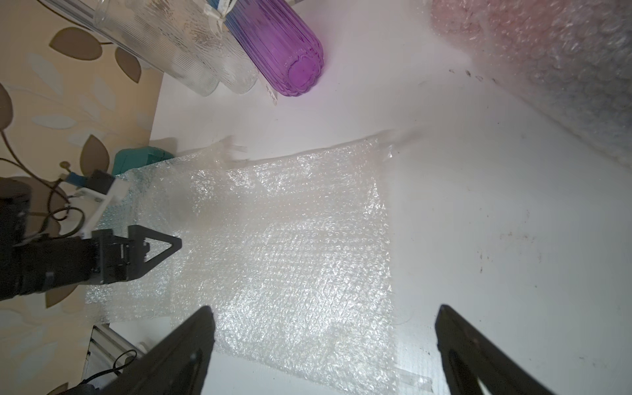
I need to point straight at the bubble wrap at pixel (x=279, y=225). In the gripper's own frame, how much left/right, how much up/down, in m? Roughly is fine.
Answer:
You'd move 0.06 m left and 0.11 m down.
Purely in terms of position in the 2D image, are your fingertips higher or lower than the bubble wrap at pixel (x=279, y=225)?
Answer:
In the 2D image, the fingertips appear lower than the bubble wrap at pixel (x=279, y=225).
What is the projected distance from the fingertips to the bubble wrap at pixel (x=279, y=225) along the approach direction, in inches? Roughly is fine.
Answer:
Close to 9 in.
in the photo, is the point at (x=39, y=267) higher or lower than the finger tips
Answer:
The point at (x=39, y=267) is higher in the photo.
